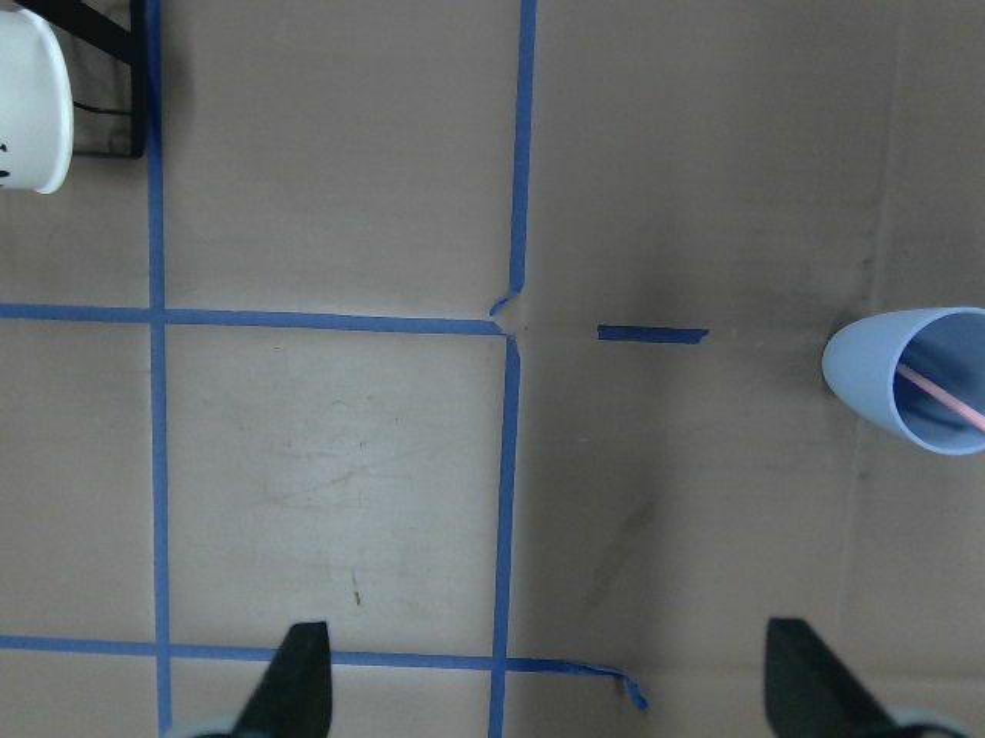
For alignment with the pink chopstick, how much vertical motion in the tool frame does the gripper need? You need 1.6 cm up.
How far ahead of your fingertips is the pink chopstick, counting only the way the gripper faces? 27.7 cm from the fingertips.
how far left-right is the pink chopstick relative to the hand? Looks like 25.6 cm to the right.
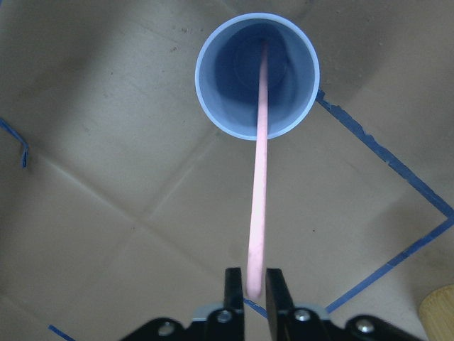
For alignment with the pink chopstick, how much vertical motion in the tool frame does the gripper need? You need 4.5 cm up.
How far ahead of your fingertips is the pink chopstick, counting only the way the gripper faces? 2.6 cm from the fingertips.
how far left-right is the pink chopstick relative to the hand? Looks like 0.5 cm to the right.
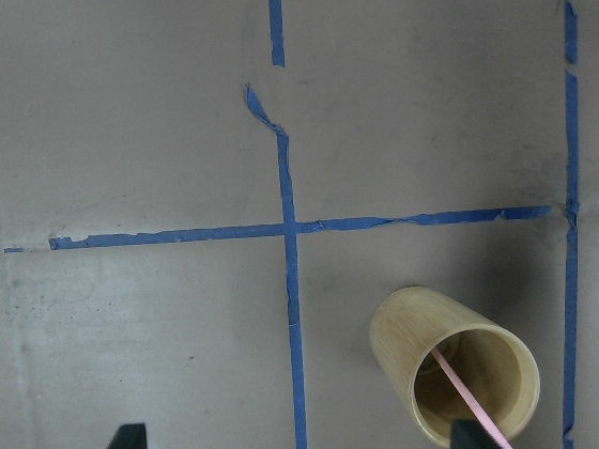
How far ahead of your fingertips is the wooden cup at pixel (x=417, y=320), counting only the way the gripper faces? 18.2 cm from the fingertips.
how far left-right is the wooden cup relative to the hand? Looks like 9.7 cm to the right.
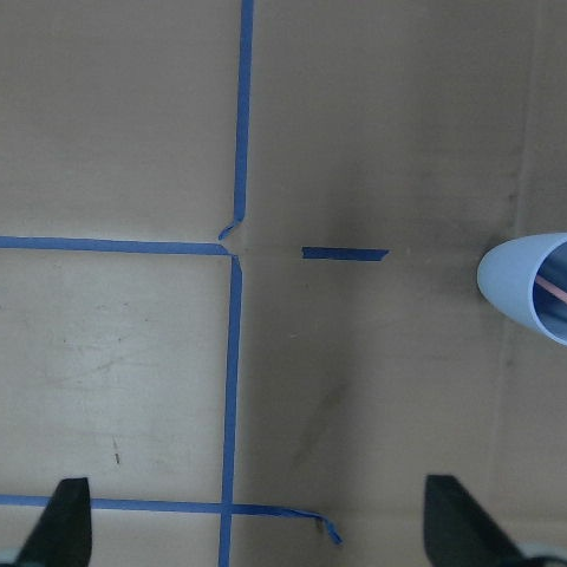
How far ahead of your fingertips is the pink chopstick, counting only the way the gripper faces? 27.4 cm from the fingertips.
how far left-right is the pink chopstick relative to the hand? Looks like 25.9 cm to the right.
